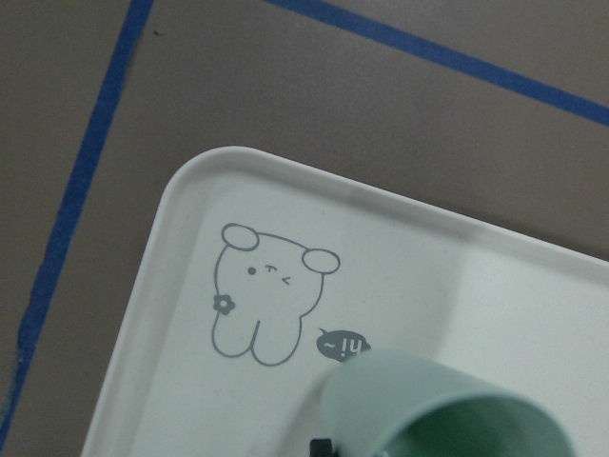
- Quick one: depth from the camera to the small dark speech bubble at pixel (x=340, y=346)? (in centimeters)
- That's 21.2 cm.
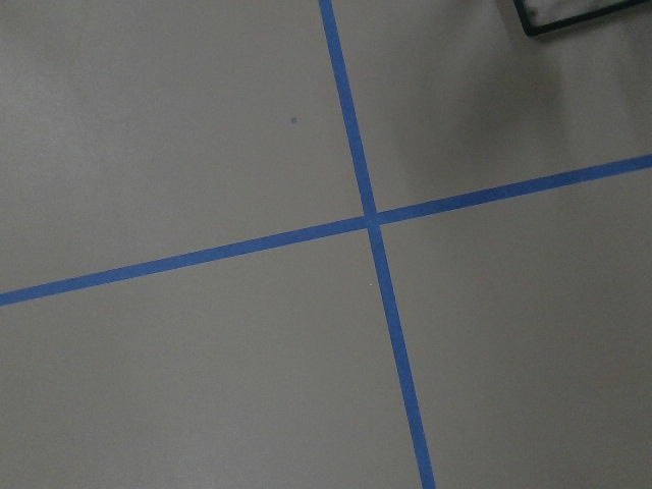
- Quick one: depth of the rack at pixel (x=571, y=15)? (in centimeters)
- That's 35.9 cm.
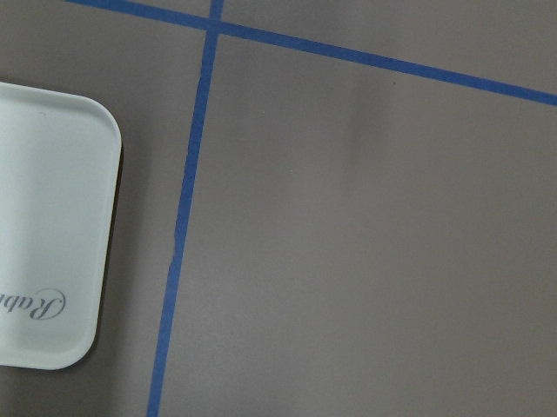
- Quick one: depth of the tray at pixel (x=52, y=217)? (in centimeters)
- That's 32.3 cm.
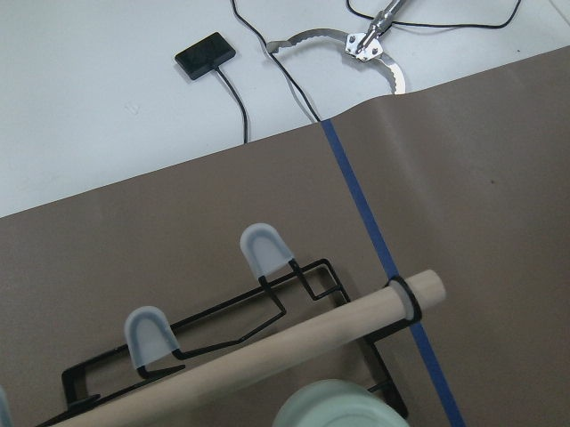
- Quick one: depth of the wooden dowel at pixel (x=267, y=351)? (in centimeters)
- That's 15.8 cm.
